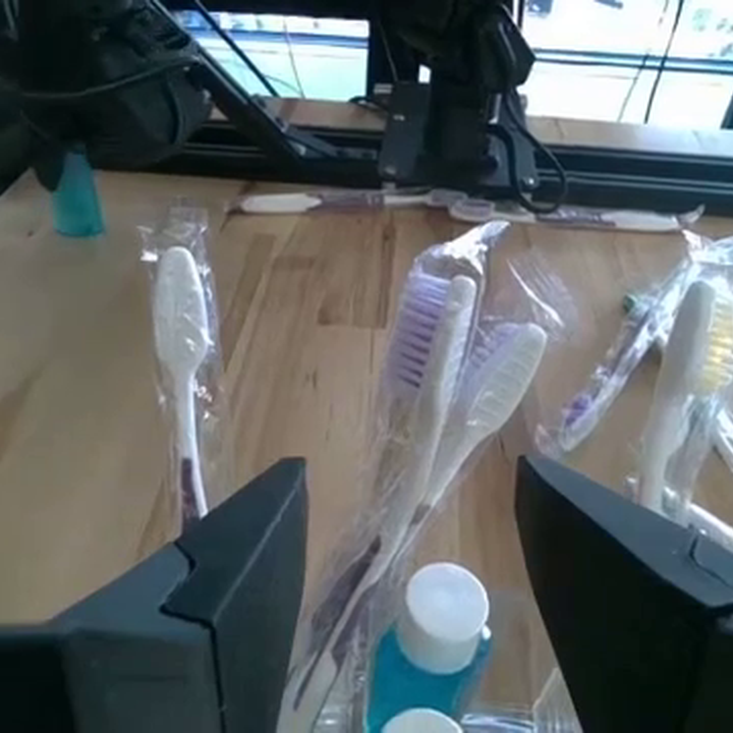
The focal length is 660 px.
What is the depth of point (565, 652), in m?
0.087
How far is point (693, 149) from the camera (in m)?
0.581
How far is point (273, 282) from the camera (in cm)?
44.1
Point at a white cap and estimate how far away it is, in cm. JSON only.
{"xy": [448, 607], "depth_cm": 17.2}
